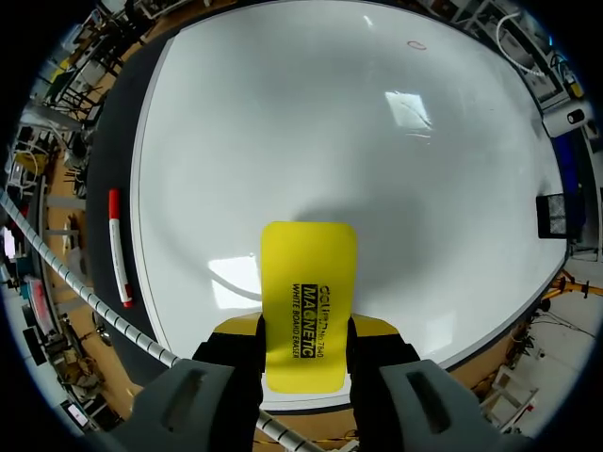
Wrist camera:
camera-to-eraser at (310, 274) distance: 9.4 centimetres.
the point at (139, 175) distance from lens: 15.6 centimetres.
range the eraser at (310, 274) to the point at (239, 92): 18.4 centimetres.
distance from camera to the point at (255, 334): 7.5 centimetres.
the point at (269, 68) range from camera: 15.6 centimetres.
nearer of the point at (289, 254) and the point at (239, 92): The point at (289, 254).
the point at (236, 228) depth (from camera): 15.5 centimetres.
